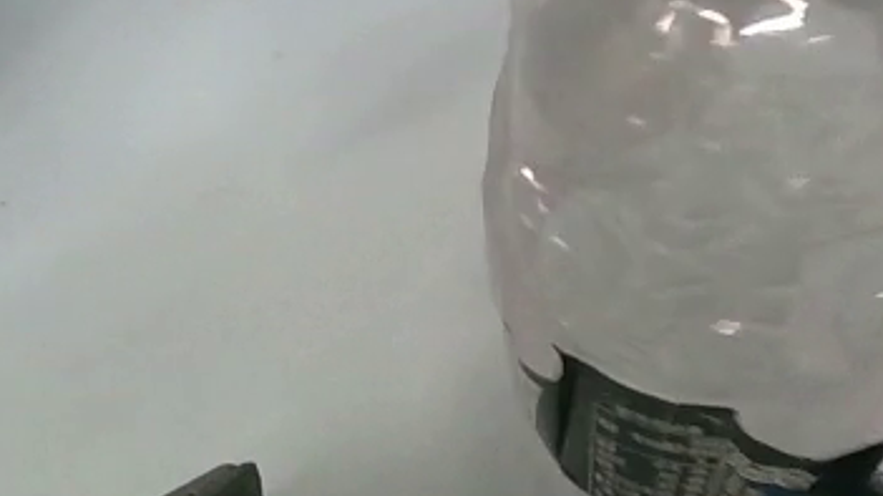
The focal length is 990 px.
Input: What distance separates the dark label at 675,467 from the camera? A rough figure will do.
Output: 4 in
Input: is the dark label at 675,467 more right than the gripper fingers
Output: yep
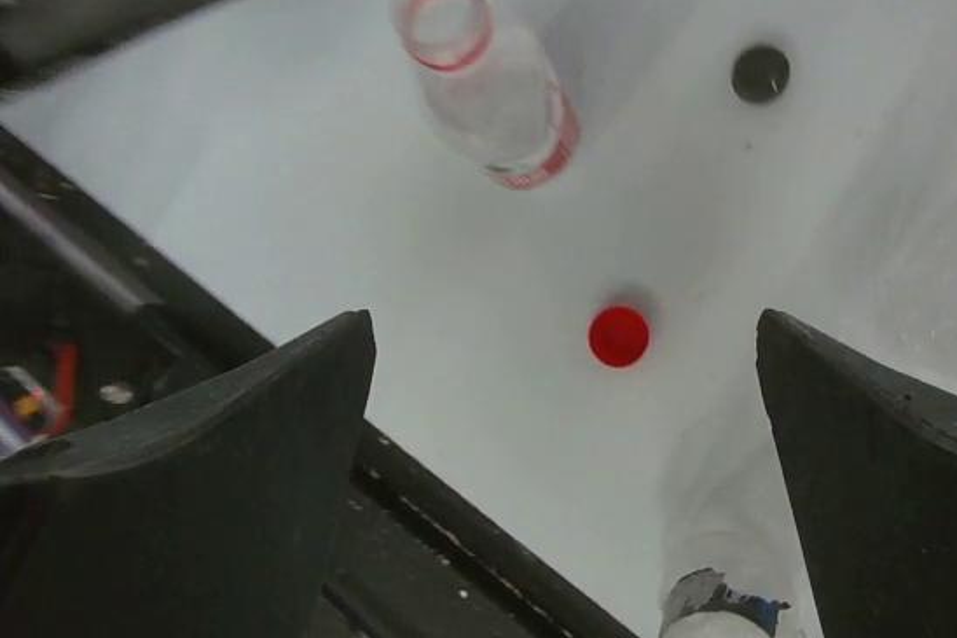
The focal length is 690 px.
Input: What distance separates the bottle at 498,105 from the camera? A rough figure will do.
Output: 11 in
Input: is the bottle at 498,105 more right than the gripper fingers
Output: nope
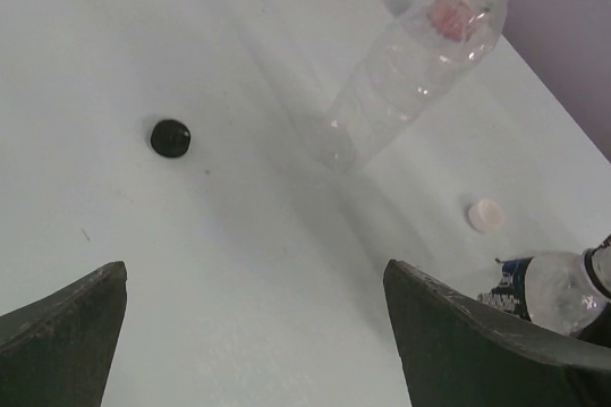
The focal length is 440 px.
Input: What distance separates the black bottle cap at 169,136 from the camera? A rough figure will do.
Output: 13 in
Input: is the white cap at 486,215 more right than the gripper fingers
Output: yep
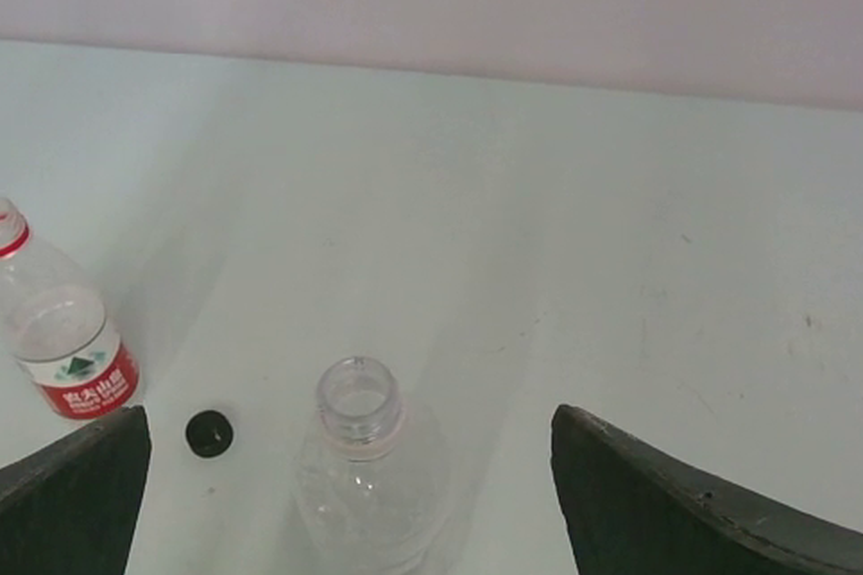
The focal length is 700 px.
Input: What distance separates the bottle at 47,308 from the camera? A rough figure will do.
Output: 15 in
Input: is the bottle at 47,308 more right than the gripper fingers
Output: nope
